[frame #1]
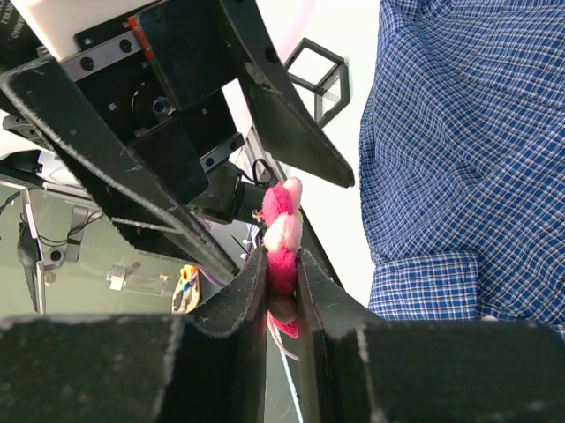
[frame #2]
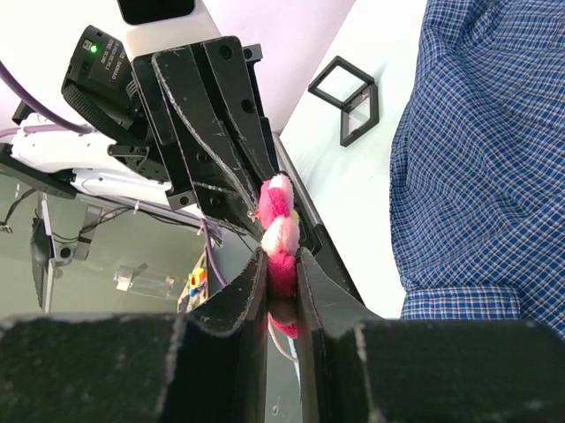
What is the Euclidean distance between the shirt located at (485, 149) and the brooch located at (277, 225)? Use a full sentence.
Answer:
Taking depth into account, the shirt located at (485, 149) and the brooch located at (277, 225) are 22.6 centimeters apart.
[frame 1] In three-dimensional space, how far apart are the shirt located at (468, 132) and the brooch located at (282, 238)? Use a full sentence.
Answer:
The brooch located at (282, 238) lies at a distance from the shirt located at (468, 132) of about 21.5 centimeters.
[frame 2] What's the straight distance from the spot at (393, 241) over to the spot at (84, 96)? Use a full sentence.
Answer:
Taking depth into account, the spot at (393, 241) and the spot at (84, 96) are 29.0 centimeters apart.
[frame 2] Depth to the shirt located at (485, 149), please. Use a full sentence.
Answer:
Seen from the camera, the shirt located at (485, 149) lies at a depth of 27.4 centimeters.
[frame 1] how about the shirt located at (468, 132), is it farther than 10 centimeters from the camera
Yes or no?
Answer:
yes
